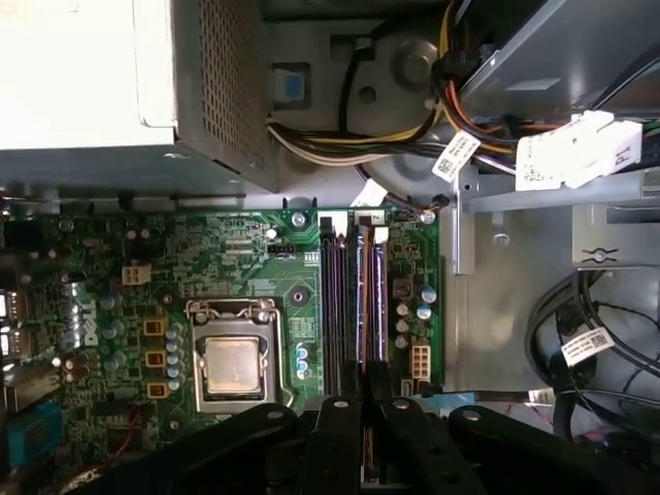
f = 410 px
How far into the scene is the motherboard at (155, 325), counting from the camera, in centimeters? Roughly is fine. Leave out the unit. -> 23
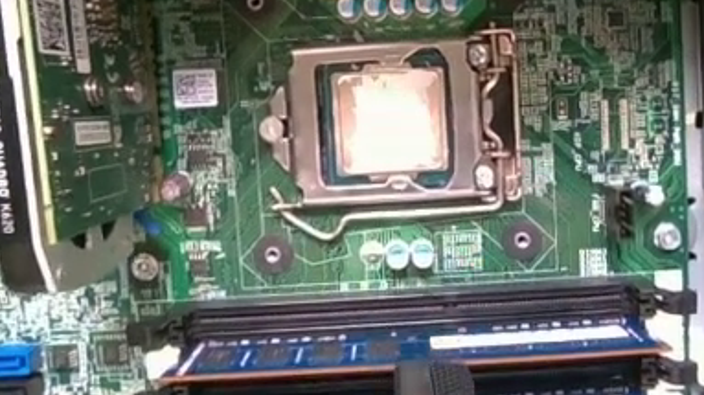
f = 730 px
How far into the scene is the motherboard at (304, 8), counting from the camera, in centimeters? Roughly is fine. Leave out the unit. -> 21
